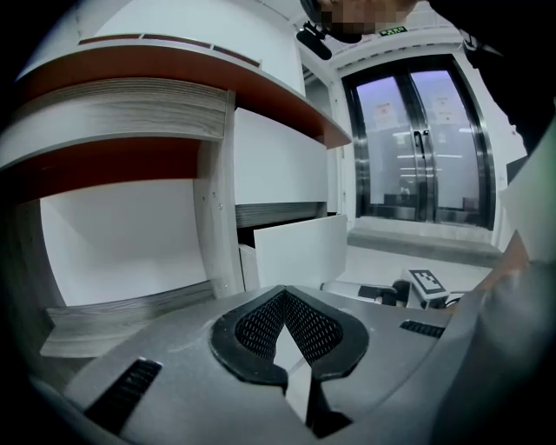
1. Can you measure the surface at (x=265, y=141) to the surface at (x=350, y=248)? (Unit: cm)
156.0 cm
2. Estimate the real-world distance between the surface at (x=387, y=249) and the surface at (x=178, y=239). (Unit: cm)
167.3 cm
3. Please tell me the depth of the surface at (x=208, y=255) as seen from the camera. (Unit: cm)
26.8 cm
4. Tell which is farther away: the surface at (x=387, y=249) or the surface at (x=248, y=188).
The surface at (x=387, y=249)
